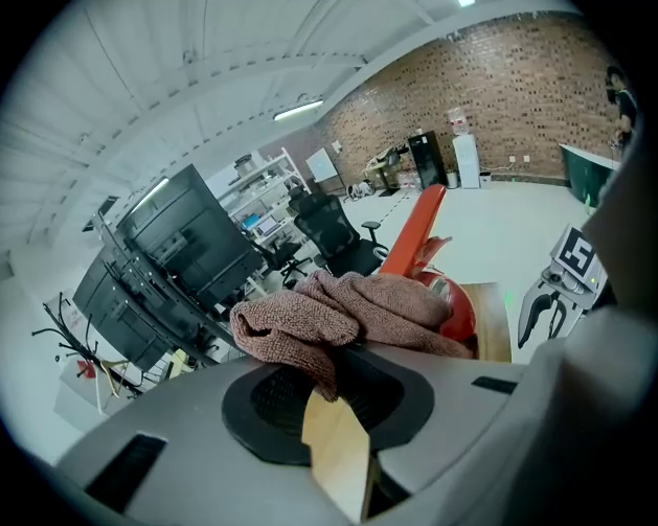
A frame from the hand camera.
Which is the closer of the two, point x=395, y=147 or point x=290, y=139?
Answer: point x=395, y=147
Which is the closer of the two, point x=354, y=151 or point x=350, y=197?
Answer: point x=354, y=151
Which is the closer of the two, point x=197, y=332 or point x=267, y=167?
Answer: point x=197, y=332
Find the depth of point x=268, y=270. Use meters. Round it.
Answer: 3.2
